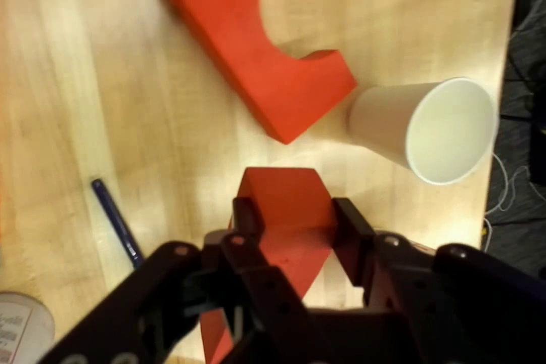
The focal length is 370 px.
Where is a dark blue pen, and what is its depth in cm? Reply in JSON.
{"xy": [121, 229], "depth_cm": 31.2}
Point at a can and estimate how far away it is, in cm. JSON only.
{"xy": [2, 334], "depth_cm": 26.9}
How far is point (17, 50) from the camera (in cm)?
26.2
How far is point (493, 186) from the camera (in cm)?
209.6
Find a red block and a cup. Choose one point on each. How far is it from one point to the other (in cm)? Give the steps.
Red block: pixel (289, 89), depth ≈ 28.4 cm
Cup: pixel (426, 123), depth ≈ 29.2 cm
Gap across the image ≈ 11.2 cm
Depth gap = 29.2 - 28.4 = 0.8 cm
Distance = √(gap across the image² + depth gap²) = √(11.2² + 0.8²) = 11.2 cm
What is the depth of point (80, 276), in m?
0.320
